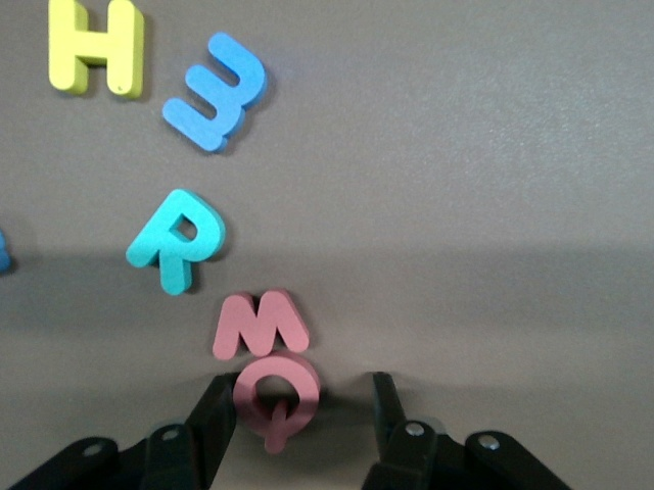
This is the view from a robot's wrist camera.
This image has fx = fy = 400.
Input: camera to pixel (325, 405) distance pls
Tell me briefly.
Output: 15.7 cm.
Input: Compute the norm of the vector from pixel (39, 260) to pixel (467, 426). Tell me briefly.
Output: It's about 18.1 cm.
Input: what is distance of pixel (558, 223) to the camera
Tell me briefly.
Output: It's about 14.8 cm away.
